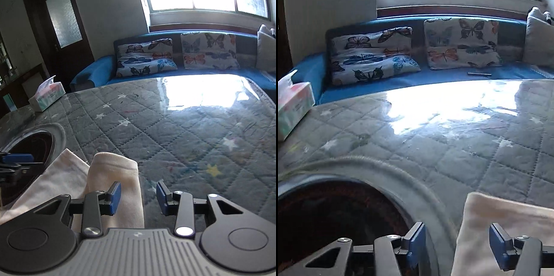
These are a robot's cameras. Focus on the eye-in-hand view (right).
### How far does the surface at (551, 165) lie from the point of view of this shot (centimetres)?
25.2

### How far does the bench at (446, 75) lie from the point of view of this shot (centimetres)?
145.9

### How far does the surface at (278, 165) lie from the point of view of this shot (centimetres)?
29.9

